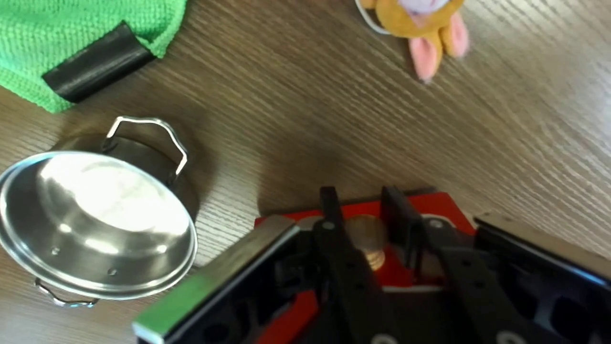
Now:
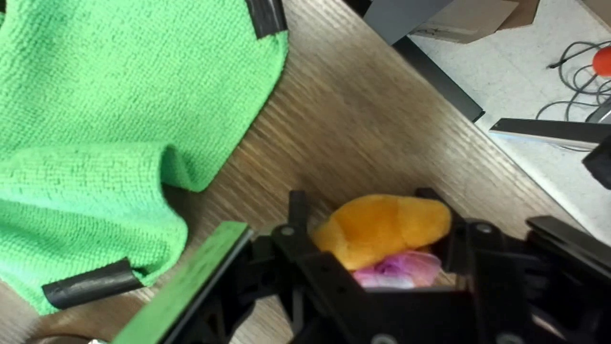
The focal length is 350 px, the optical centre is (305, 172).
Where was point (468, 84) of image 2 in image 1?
out of view
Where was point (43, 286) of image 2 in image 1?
[43, 76]
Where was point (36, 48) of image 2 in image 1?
out of view
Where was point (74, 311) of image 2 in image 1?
[89, 110]
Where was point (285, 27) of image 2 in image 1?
out of view
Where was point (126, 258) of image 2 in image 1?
[123, 22]
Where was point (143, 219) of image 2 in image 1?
out of view
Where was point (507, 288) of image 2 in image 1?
on the gripper
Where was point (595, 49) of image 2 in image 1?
out of view
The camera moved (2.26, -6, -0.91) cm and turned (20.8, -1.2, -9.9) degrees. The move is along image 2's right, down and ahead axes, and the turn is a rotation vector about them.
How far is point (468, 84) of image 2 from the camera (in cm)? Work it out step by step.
Same point in image 1: out of view, so can't triangulate
Depth ≈ 88.2 cm
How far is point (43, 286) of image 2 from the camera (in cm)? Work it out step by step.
Same point in image 1: (43, 76)
Lens distortion: small
Corrected for the turn = (43, 76) rotated by (-20.8, 1.2, 9.9) degrees = (76, 165)
Shift in y = 165 − 286 = -121 px
Pixels from centre = 165 − 172 = -7 px
Depth = (focal length × move down − pixels from centre × move ahead) ÷ shift = (350 × (-6) − (-7) × (-0.91)) ÷ (-121) = (-2100 − 6.37) ÷ (-121) = -2106.37 ÷ (-121) = 17.4 cm
